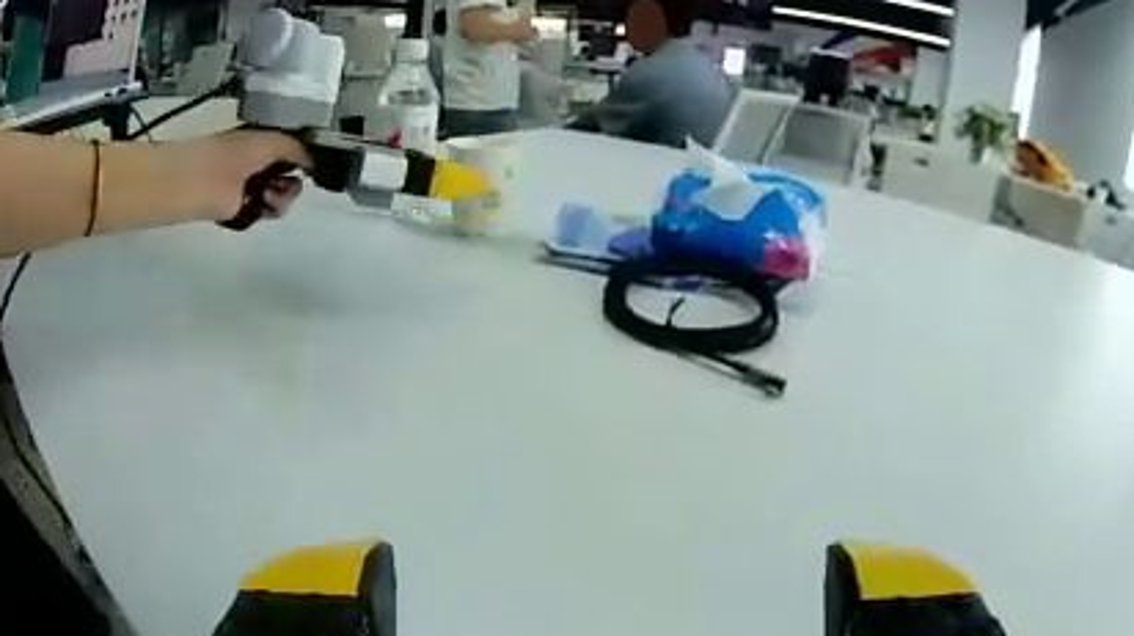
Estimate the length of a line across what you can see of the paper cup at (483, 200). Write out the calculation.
Actual size ≈ 8.7 cm
Endpoints: (483, 139), (483, 235)
Size in the image = 235 − 139 = 96 px
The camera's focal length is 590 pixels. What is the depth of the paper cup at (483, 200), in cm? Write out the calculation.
Distance from the camera = focal length × actual size ÷ size in the image = 590 × 8.7 ÷ 96 = 53.5 cm
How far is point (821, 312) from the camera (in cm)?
44.4
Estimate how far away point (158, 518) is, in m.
0.172
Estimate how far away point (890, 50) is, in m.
4.950
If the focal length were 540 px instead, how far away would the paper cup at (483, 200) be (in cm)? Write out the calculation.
Distance from the camera = focal length × actual size ÷ size in the image = 540 × 8.7 ÷ 96 = 48.9 cm
